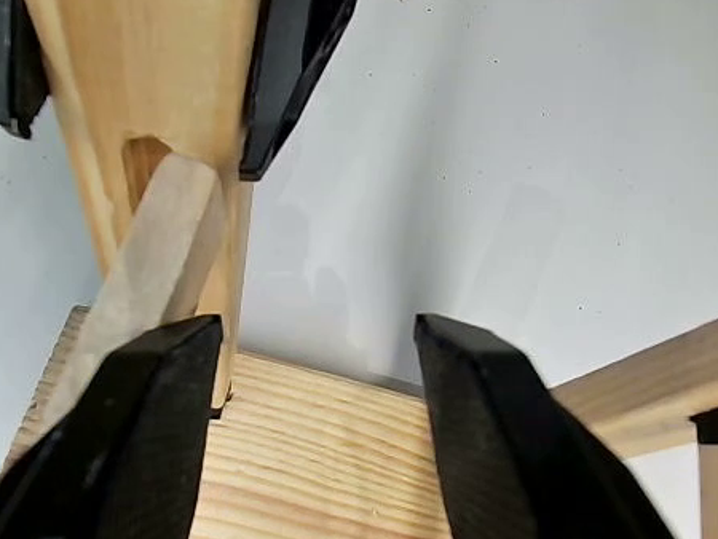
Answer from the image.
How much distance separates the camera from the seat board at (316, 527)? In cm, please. Around 18.1cm.
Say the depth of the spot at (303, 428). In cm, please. Around 19.4cm.
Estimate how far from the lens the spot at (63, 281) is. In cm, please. Around 20.0cm.
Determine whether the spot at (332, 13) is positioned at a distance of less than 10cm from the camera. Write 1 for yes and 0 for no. 1
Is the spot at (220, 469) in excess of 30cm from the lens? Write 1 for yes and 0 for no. 0
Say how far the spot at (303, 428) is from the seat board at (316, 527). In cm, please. Around 3.7cm.
